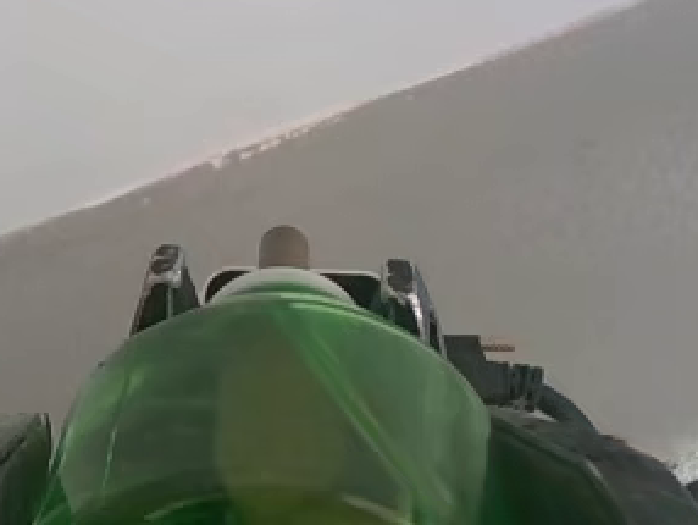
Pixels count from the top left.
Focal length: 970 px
How far apart, point to point, are point (547, 452) and point (294, 62)?
A: 0.579 m
B: 1.038 m
C: 0.180 m
D: 0.323 m
=> A
please estimate depth for point (294, 62)
A: 2.529 m
B: 1.271 m
C: 5.033 m
D: 0.639 m
=> D
Estimate how far from the lens point (79, 72) is.
A: 0.343 m
B: 0.502 m
=> B
From the viewpoint of this shot, is point (330, 91) under 1 m away?
A: Yes
B: No
=> A
Point (406, 28): more than 1 m from the lens or not?
A: Yes
B: No
=> B
ok so point (440, 23) and point (547, 452), which one is further away from the camera in this shot
A: point (547, 452)
B: point (440, 23)
=> B
Point (57, 81): more than 1.1 m from the lens or not?
A: Yes
B: No
=> B
